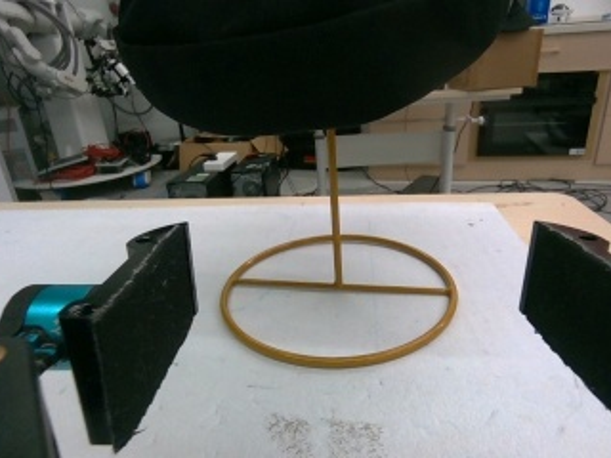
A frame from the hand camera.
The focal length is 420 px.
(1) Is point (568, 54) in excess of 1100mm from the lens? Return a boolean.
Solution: true
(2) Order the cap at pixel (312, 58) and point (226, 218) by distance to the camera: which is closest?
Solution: That would be the cap at pixel (312, 58).
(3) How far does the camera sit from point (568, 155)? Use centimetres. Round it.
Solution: Point (568, 155) sits about 236cm away.
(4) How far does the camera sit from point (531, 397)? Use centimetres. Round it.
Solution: 19cm, roughly.
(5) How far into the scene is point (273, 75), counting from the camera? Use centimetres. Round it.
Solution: It's about 13cm away.
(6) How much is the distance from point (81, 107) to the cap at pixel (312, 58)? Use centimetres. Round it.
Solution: Just about 309cm.
